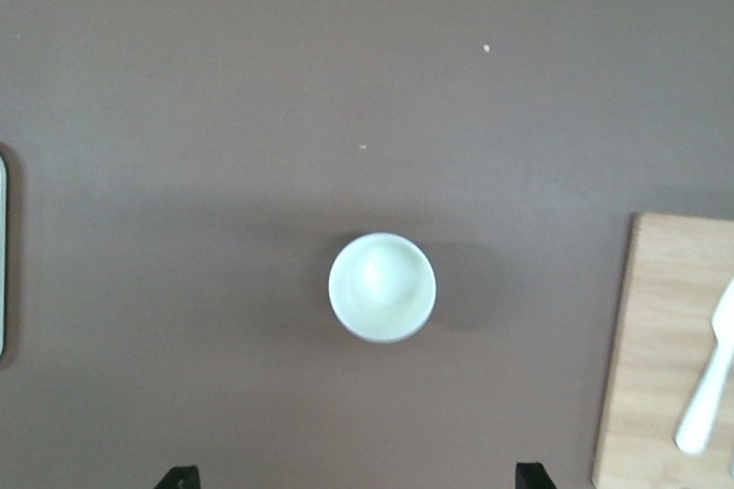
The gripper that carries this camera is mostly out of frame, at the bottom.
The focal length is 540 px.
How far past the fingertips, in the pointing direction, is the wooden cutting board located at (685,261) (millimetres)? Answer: 262
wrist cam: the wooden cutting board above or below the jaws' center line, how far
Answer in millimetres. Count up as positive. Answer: 43
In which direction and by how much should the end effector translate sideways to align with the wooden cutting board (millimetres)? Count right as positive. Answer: 246
